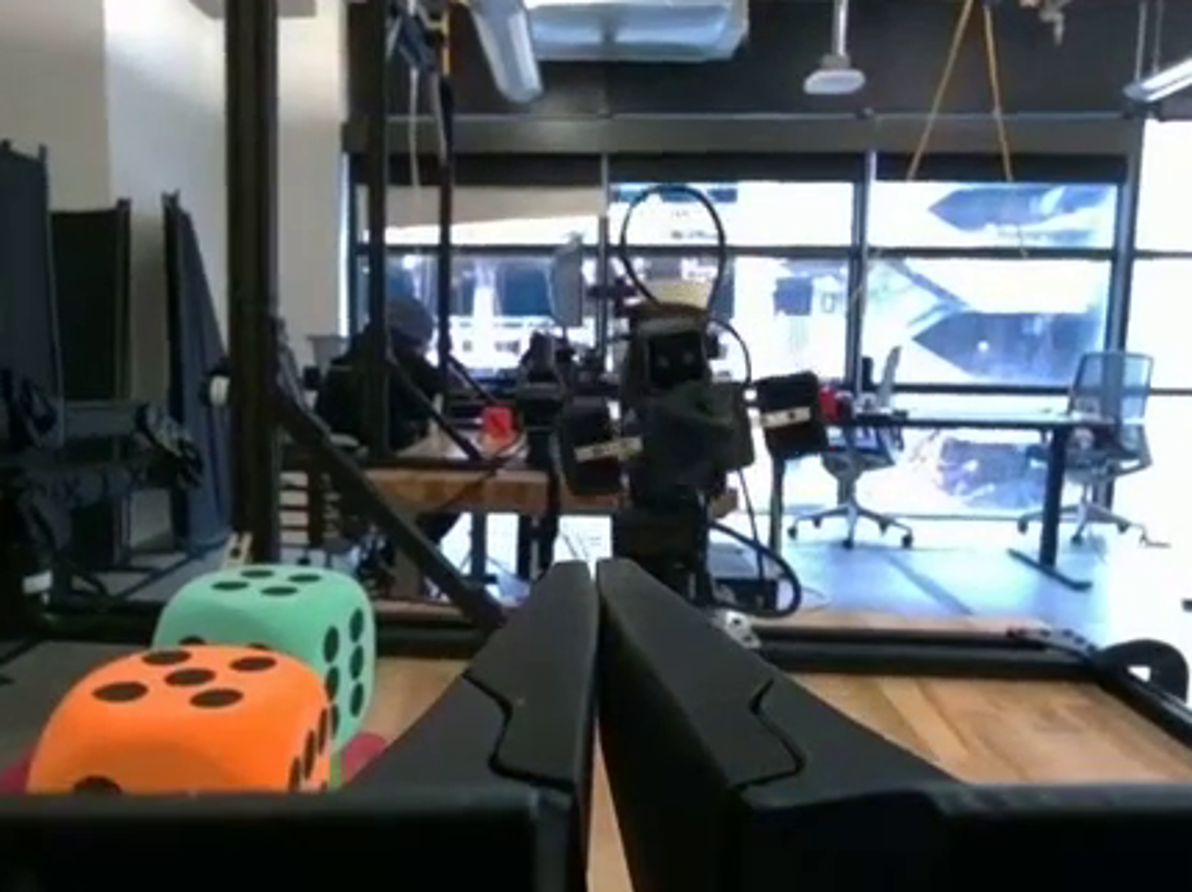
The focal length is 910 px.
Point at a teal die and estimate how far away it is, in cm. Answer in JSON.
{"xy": [292, 610], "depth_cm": 39.7}
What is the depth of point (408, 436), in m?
2.285
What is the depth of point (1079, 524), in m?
4.497
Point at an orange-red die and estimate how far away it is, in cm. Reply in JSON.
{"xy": [200, 716], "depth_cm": 27.6}
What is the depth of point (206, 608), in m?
0.393
